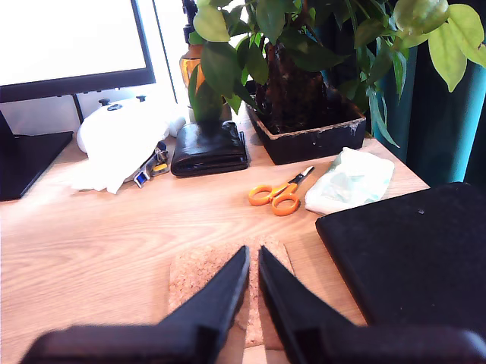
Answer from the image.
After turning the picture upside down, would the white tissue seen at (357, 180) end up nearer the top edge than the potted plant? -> yes
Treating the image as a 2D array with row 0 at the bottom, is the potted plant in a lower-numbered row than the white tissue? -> no
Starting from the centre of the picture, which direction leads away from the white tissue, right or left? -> left
